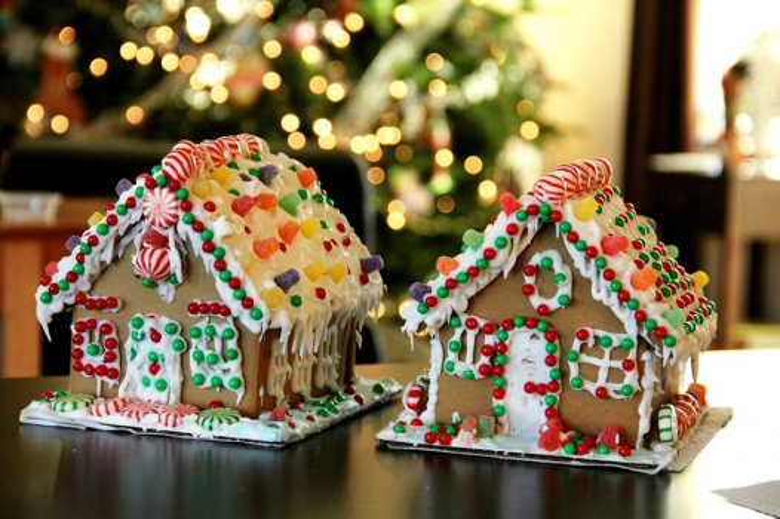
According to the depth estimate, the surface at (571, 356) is 117 centimetres from the camera.
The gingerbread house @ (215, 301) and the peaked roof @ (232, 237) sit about 4 centimetres from each other.
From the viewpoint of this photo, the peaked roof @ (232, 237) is 121 centimetres away.
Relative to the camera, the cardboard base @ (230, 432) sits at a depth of 119 centimetres.
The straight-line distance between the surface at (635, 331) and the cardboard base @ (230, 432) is 25 centimetres.
